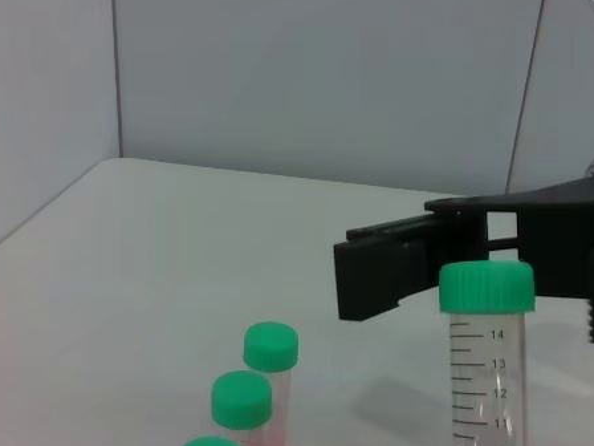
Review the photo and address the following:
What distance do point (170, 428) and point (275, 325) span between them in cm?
14.5

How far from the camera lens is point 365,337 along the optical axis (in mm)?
521

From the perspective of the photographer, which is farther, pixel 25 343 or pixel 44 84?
pixel 44 84

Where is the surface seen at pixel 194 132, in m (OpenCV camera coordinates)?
(-0.098, -0.087, 0.779)

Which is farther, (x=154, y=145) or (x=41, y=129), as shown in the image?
(x=154, y=145)

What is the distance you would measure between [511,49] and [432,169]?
0.413 ft

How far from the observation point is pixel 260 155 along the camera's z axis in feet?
2.562

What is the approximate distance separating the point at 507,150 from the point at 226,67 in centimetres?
26.9

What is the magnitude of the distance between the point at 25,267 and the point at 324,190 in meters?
0.287

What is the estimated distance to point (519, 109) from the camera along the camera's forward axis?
2.413ft

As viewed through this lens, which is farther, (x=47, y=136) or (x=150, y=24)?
(x=150, y=24)

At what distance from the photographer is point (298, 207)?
705 millimetres

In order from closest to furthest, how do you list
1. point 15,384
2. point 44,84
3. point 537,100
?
1. point 15,384
2. point 44,84
3. point 537,100

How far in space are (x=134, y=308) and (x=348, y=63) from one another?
32.3cm

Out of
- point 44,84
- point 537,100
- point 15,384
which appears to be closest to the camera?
point 15,384

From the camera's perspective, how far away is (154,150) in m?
0.792

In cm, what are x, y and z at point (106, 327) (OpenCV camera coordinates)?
(-12.0, 6.6, 50.8)

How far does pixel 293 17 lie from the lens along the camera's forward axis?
722 millimetres

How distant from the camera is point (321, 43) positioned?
72.8cm

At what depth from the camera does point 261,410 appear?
269 millimetres

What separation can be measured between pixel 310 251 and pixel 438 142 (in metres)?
0.199

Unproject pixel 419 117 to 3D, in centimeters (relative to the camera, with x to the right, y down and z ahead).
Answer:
(11.2, -9.6, 74.7)

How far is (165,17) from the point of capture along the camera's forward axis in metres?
0.735
